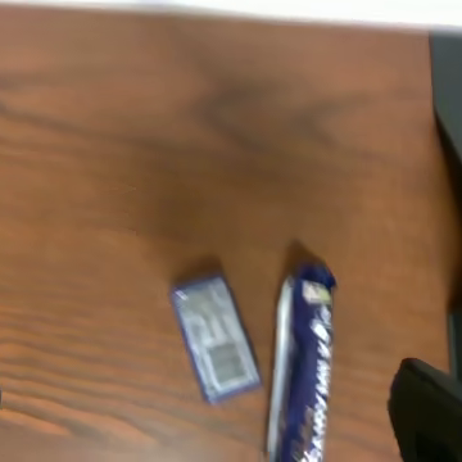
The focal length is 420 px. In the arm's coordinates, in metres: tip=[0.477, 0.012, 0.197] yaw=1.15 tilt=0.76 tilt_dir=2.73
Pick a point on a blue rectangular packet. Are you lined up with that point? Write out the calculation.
Blue rectangular packet: pixel (299, 395)
Going straight down, the gripper lands at: (191, 368)
Error right in the picture ≈ 0.068 m
Error up in the picture ≈ -0.015 m
Picture right, in the arm's axes = (cos(yaw), sin(yaw)) = (cos(1.15), sin(1.15)) = (0.408, 0.913)
Picture up, in the arm's axes = (-sin(yaw), cos(yaw)) = (-0.913, 0.408)
Move = error right × picture right + error up × picture up = 0.068 × (0.408, 0.913) + (-0.015) × (-0.913, 0.408) = (0.041, 0.056) m
Goal = tip + move = (0.477, 0.012) + (0.041, 0.056) = (0.518, 0.068) m
Length of the move = √(0.041² + 0.056²) = 0.069 m
Lined up (within 0.02 m)? 0.069 ≥ 0.02, so no
